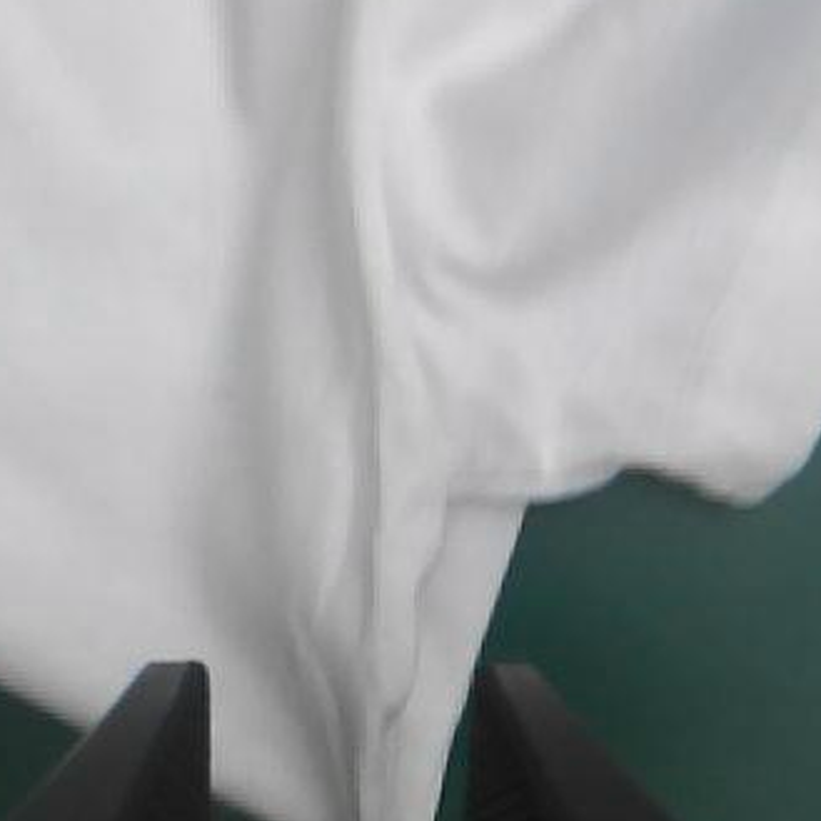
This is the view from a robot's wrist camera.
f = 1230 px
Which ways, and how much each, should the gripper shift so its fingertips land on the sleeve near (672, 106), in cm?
The move is 5.6 centimeters right, 5.1 centimeters up and 10.7 centimeters forward.
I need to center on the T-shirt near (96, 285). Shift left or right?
Confirmed: left.
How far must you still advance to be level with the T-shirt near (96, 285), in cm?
Estimated 11.5 centimeters.
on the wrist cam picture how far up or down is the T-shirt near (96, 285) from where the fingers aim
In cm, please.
A correction of 1.9 centimeters up.
